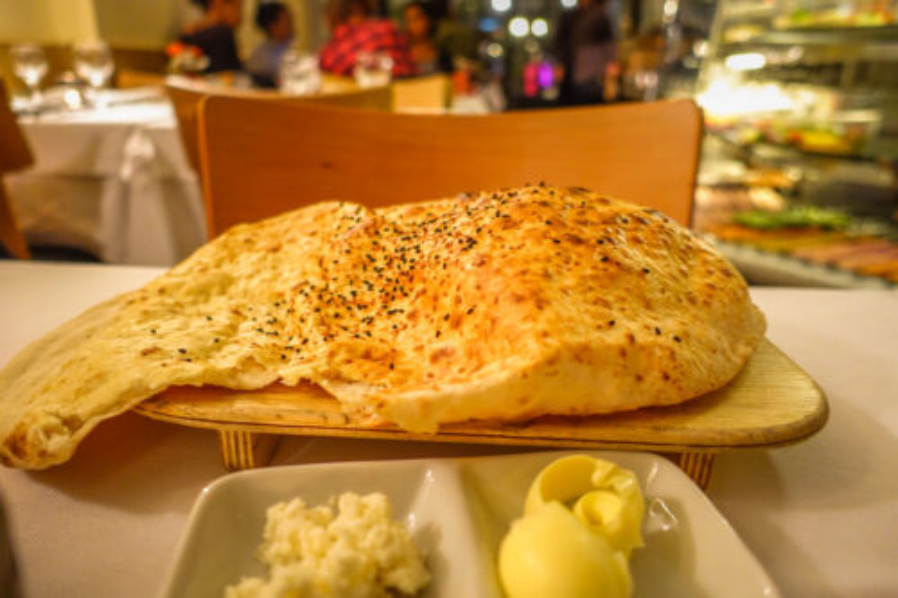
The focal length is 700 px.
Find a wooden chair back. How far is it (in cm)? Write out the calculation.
Position in the image: (437, 155)
Opposite edges: (203, 158), (695, 151)
Apparent size = √((695 − 203)² + (158 − 151)²) = 492 px
Actual size ≈ 38.1 cm
Depth = focal length × actual size / apparent size = 700 × 38.1 / 492 = 54.2 cm
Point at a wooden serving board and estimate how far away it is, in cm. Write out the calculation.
Position in the image: (663, 431)
Opposite edges: (135, 410), (825, 415)
Apparent size = √((825 − 135)² + (415 − 410)²) = 690 px
Actual size ≈ 27.4 cm
Depth = focal length × actual size / apparent size = 700 × 27.4 / 690 = 27.8 cm
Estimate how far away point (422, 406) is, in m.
0.268
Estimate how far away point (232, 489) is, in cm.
25.0
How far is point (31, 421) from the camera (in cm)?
27.5
